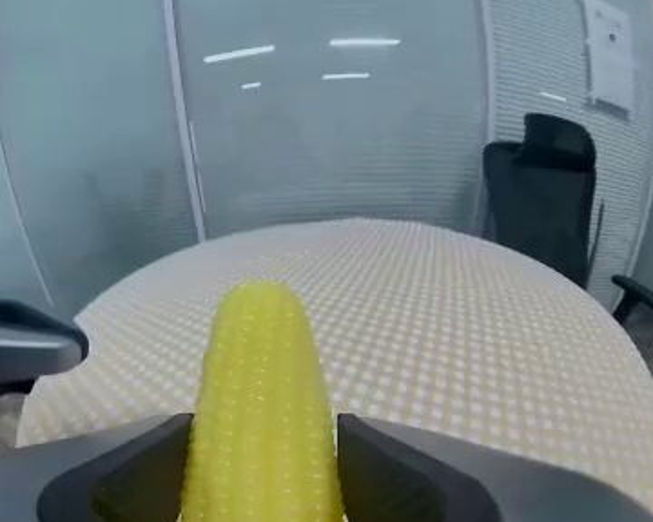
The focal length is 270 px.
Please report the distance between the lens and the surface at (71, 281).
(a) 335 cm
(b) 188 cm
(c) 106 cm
c
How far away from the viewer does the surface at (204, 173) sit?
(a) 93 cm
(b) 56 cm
a
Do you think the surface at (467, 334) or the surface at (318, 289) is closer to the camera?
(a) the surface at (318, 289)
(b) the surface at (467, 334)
b
